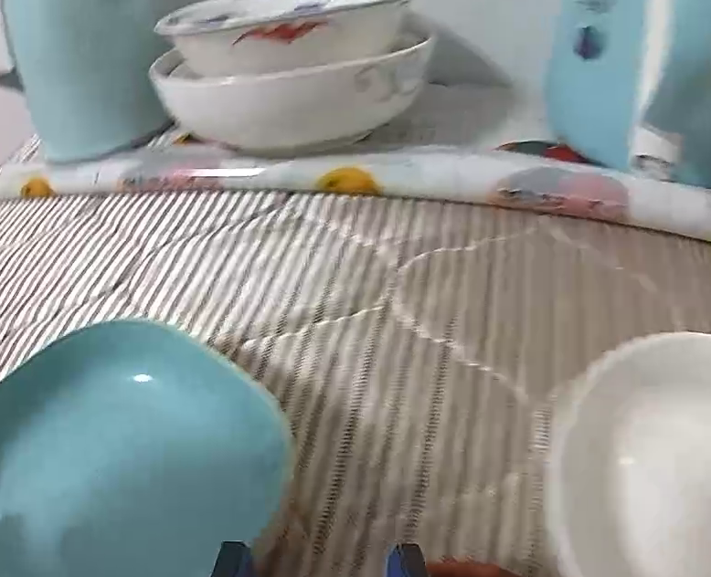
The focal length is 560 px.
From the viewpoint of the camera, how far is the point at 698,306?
0.867 ft

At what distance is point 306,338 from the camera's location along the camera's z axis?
0.869 feet

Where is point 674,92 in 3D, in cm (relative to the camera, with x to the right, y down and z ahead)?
(16.4, -11.1, 24.8)

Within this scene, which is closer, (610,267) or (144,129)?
(610,267)

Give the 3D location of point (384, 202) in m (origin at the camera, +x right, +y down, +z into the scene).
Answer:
(0.017, -0.053, 0.338)

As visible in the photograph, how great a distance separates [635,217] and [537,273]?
0.251 feet

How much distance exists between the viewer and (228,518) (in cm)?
18.0

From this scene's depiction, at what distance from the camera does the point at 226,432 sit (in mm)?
204

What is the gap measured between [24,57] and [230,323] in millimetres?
300

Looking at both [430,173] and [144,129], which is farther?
[144,129]

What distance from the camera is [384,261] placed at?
0.983ft

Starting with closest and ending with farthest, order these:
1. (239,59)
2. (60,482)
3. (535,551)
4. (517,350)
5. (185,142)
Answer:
(535,551) < (60,482) < (517,350) < (239,59) < (185,142)

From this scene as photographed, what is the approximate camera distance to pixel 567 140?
360 millimetres

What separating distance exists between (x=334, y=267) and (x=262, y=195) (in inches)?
3.50

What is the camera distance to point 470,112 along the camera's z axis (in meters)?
0.42

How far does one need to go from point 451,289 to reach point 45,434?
20.5 centimetres

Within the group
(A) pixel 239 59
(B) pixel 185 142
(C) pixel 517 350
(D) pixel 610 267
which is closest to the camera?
(C) pixel 517 350

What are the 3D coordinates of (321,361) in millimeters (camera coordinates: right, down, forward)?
(-15, 33, 253)

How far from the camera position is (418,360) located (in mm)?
249

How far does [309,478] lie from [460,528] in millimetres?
62

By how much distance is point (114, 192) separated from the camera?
378mm

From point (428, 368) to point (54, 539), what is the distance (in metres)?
0.18

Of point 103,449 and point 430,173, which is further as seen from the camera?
point 430,173
